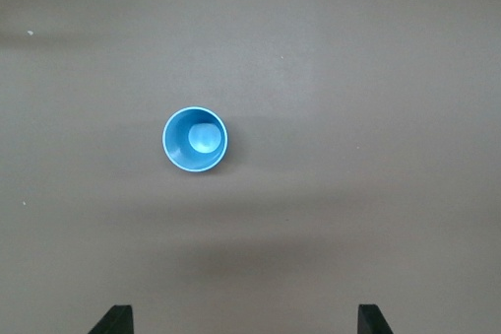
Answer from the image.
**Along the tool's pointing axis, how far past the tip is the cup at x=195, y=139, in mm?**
398

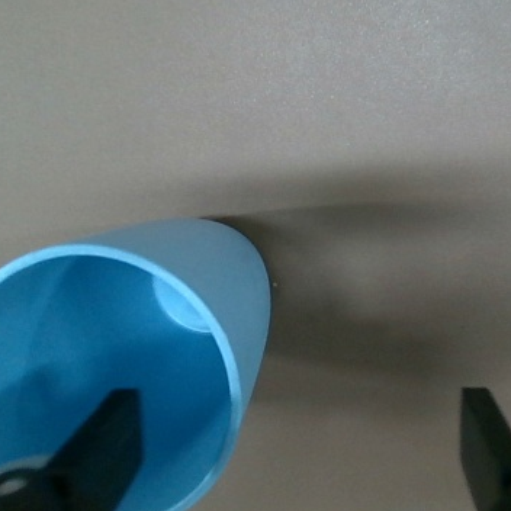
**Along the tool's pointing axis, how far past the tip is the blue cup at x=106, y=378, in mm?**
38

